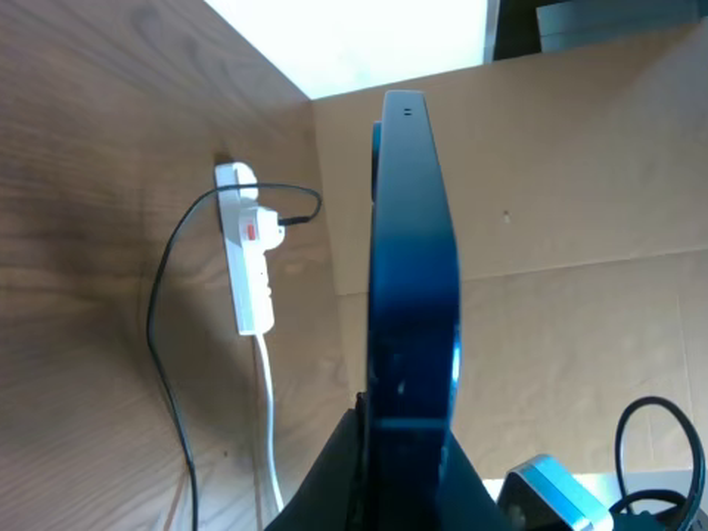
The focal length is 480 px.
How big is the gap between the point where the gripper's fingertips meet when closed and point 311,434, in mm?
714

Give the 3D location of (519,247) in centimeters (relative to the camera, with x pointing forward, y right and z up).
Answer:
(88.5, 31.5, 3.5)

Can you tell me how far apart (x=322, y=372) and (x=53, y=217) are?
1.855ft

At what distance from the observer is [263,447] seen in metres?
0.604

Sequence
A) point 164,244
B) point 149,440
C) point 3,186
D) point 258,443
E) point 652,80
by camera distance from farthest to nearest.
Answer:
point 652,80 → point 258,443 → point 164,244 → point 149,440 → point 3,186

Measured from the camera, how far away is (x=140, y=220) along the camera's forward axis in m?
0.442

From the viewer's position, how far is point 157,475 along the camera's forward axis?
41.8 centimetres

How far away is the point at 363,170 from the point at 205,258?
0.508 metres

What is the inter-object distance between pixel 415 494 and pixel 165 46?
1.842ft

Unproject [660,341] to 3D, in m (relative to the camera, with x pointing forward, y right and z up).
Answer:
(0.822, 0.558, -0.139)

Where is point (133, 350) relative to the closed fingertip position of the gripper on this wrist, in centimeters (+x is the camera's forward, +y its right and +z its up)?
(31.8, -18.9, -3.6)

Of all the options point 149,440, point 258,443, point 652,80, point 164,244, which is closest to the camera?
point 149,440

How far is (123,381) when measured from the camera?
0.397 meters

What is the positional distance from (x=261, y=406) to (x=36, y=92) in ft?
1.356

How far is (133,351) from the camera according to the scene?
1.353 feet

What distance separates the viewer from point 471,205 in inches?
35.73

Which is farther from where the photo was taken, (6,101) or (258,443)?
(258,443)

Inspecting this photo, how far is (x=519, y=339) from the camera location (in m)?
0.897

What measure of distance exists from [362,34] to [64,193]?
1.773 ft

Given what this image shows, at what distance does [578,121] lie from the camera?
840 millimetres

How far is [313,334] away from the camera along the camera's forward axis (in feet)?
2.737

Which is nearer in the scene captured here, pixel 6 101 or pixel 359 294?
pixel 6 101

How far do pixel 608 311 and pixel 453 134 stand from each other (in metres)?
0.442

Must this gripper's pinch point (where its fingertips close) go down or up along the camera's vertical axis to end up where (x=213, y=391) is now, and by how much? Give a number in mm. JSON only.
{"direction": "down", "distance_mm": 98}

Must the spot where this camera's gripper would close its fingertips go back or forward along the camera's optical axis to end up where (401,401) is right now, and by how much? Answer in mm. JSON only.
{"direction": "back", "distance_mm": 37}

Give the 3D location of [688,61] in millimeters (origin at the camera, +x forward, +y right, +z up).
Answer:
(781, 584, 358)

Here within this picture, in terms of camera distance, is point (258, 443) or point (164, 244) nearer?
point (164, 244)
